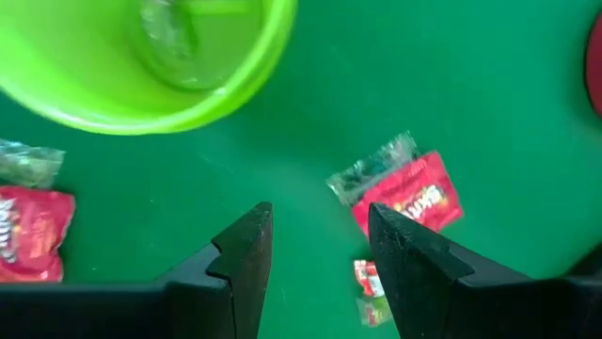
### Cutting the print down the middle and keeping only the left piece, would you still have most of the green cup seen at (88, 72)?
yes

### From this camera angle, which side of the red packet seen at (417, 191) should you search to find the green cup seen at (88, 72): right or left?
left

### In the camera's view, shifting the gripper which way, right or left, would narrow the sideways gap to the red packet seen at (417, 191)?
right

